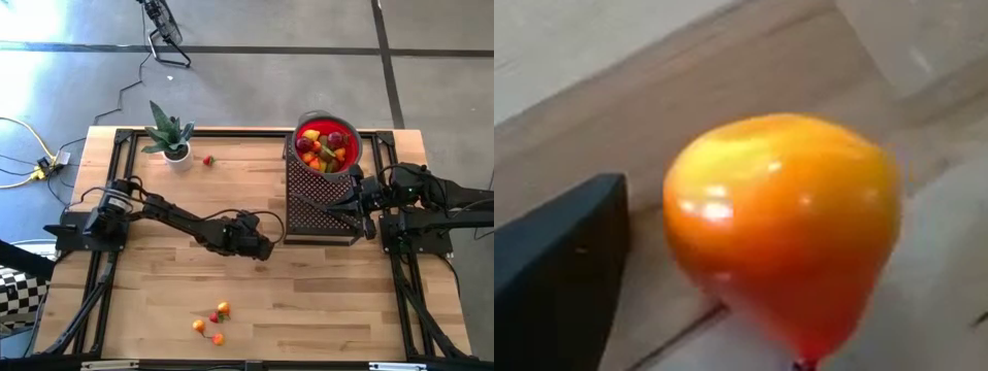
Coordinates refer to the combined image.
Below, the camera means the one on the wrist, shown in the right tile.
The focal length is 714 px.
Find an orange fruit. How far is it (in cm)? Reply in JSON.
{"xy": [785, 224], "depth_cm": 8.7}
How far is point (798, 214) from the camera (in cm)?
8.8
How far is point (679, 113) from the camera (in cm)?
11.4
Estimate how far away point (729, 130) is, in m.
0.097
